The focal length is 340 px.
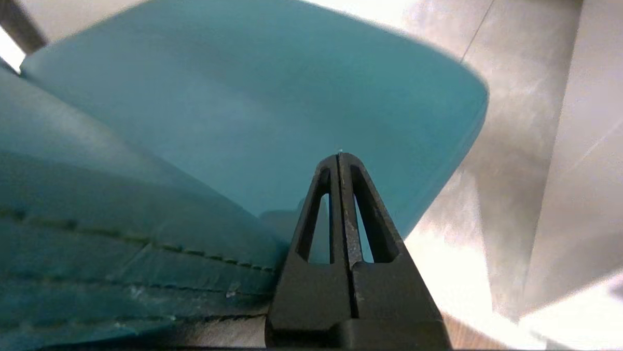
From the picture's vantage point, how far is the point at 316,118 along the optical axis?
24.1 centimetres

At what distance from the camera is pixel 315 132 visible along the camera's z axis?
9.22 inches

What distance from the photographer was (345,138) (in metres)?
0.231

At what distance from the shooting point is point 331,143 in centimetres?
22.9

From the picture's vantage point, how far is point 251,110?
0.247m

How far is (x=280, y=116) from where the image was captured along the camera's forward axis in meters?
0.243

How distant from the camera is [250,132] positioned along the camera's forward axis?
0.771ft
